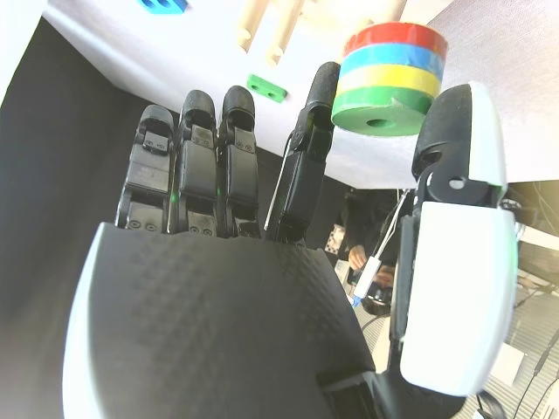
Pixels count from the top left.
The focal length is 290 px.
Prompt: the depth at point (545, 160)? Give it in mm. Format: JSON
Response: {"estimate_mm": 261}

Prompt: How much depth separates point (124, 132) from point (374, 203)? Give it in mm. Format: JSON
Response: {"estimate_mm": 993}

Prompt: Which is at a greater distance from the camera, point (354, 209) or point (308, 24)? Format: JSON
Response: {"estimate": "point (354, 209)"}

